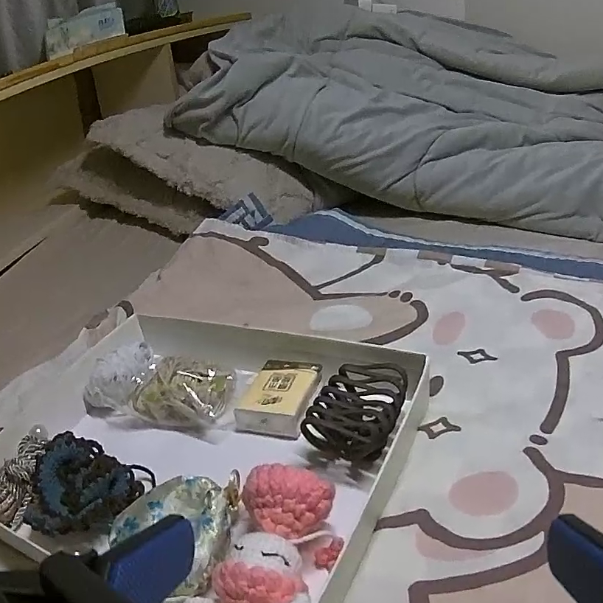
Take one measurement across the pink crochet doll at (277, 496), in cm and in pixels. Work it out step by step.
Real size ≈ 5.5 cm
Endpoints: (244, 485), (327, 515)
Size in the image = √((327 - 244)² + (515 - 485)²) = 88 px
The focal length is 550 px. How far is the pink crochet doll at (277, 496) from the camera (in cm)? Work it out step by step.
Depth = focal length · real size / size in the image = 550 · 5.5 / 88 = 34.4 cm
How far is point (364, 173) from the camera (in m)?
0.761
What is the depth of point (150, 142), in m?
0.757
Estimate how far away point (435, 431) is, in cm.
43.2
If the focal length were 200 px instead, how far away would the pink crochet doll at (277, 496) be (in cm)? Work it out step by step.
Depth = focal length · real size / size in the image = 200 · 5.5 / 88 = 12.5 cm
